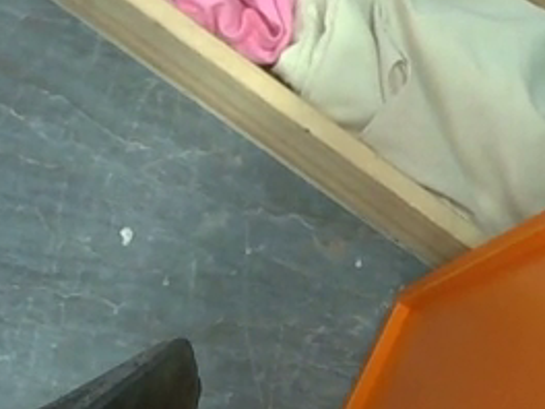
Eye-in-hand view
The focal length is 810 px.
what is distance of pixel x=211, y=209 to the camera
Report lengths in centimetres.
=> Approximately 51.0 cm.
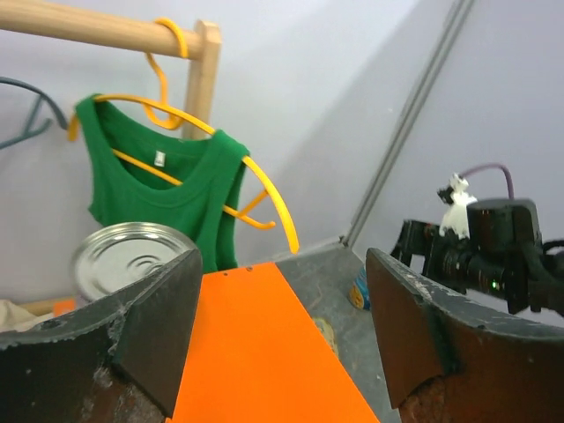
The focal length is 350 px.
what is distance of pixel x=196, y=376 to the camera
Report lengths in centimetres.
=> Approximately 29.6 cm.
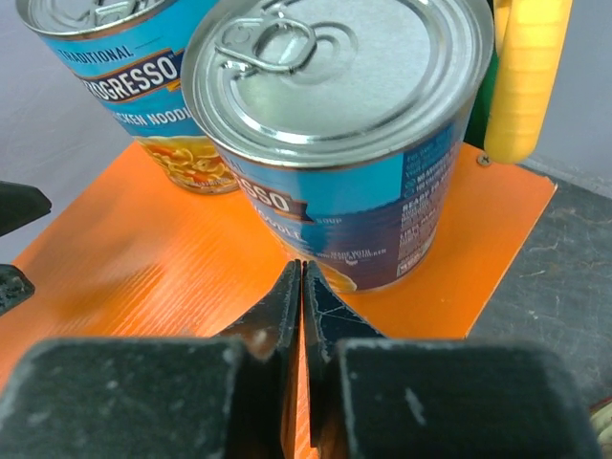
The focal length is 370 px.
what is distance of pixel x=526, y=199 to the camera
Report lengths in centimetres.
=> Approximately 18.8 cm.
